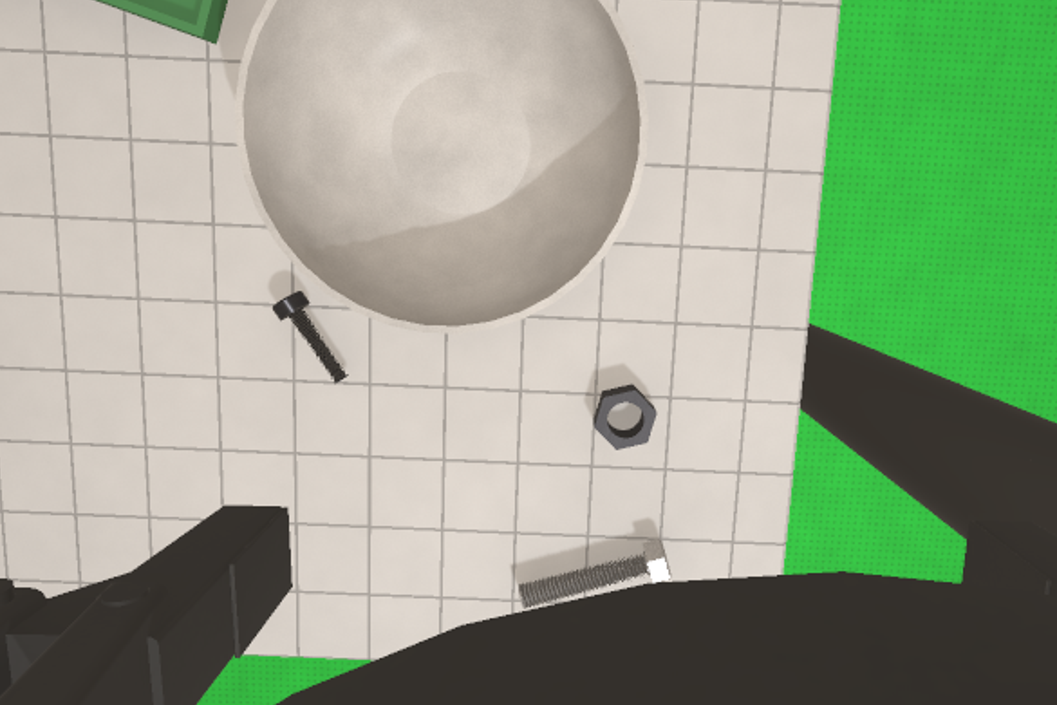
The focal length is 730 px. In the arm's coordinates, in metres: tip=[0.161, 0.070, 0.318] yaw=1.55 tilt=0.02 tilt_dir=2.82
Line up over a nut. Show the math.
Nut: pixel (638, 429)
Spot straight below the gripper: (586, 333)
Gap right in the picture ≈ 0.025 m
Gap up in the picture ≈ -0.043 m
Picture right, in the arm's axes = (cos(yaw), sin(yaw)) = (cos(1.55), sin(1.55)) = (0.021, 1.000)
Picture up, in the arm's axes = (-sin(yaw), cos(yaw)) = (-1.000, 0.021)
Move = gap right × picture right + gap up × picture up = 0.025 × (0.021, 1.000) + (-0.043) × (-1.000, 0.021) = (0.044, 0.024) m
Target = tip + move = (0.161, 0.070) + (0.044, 0.024) = (0.205, 0.094) m
Distance to move = √(0.044² + 0.024²) = 0.050 m
Lined up already (within 0.02 m)? 0.050 ≥ 0.02, so no
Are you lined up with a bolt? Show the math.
Bolt: pixel (598, 575)
Spot straight below the gripper: (586, 333)
Gap right in the picture ≈ 0.008 m
Gap up in the picture ≈ -0.115 m
Picture right, in the arm's axes = (cos(yaw), sin(yaw)) = (cos(1.55), sin(1.55)) = (0.021, 1.000)
Picture up, in the arm's axes = (-sin(yaw), cos(yaw)) = (-1.000, 0.021)
Move = gap right × picture right + gap up × picture up = 0.008 × (0.021, 1.000) + (-0.115) × (-1.000, 0.021) = (0.115, 0.006) m
Target = tip + move = (0.161, 0.070) + (0.115, 0.006) = (0.276, 0.076) m
Distance to move = √(0.115² + 0.006²) = 0.115 m
Lined up (within 0.02 m)? 0.115 ≥ 0.02, so no
